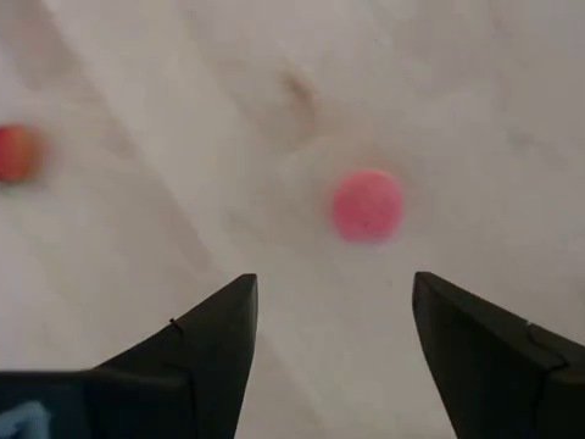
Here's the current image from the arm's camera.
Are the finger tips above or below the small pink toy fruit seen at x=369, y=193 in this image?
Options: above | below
below
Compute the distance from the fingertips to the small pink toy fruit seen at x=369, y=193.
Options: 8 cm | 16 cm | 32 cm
8 cm
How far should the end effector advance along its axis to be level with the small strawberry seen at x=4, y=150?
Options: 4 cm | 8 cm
8 cm
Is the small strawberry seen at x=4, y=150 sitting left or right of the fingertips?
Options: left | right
left
